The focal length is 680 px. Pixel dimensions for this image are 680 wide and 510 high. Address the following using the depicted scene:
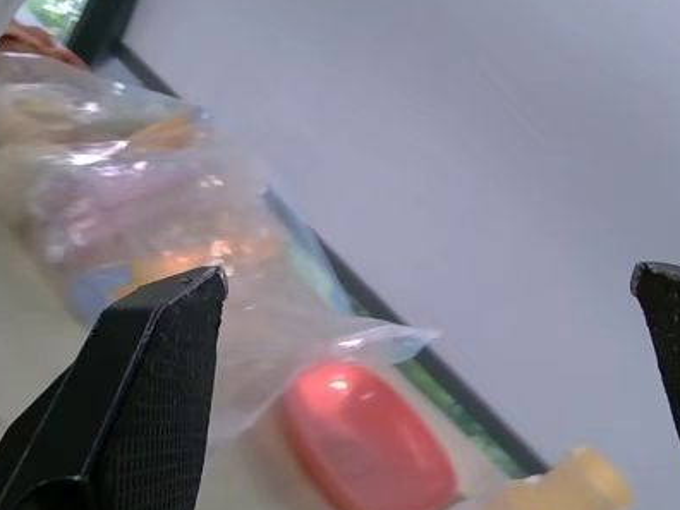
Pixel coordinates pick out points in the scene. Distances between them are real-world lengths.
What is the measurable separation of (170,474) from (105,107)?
0.526m

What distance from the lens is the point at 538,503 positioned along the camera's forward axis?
0.481 metres

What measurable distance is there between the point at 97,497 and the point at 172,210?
1.586ft

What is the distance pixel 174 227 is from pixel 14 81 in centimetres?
16.9

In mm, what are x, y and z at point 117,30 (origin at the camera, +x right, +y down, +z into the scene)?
(-291, -295, 883)

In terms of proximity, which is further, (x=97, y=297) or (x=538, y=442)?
(x=538, y=442)

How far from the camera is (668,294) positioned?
0.302 feet

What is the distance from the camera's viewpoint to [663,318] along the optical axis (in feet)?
0.308

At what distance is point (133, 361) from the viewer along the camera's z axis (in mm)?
68

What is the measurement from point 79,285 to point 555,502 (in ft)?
1.178

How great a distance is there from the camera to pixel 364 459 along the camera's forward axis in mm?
501

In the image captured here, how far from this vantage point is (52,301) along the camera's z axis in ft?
1.483

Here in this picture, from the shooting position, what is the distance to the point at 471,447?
69.4 cm

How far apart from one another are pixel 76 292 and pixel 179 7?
51.3 centimetres

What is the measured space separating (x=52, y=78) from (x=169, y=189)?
0.133 metres

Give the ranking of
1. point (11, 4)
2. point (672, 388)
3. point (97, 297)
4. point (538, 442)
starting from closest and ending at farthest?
1. point (672, 388)
2. point (11, 4)
3. point (97, 297)
4. point (538, 442)

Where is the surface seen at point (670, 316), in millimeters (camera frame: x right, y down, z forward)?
(45, 8, 92)

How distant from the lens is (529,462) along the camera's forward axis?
2.289ft

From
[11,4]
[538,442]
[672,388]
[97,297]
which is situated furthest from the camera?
[538,442]

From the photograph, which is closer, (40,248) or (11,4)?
(11,4)

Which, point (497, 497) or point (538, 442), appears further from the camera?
point (538, 442)

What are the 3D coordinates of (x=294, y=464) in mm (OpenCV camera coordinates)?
(-31, 144, 468)

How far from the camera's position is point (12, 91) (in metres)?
0.513
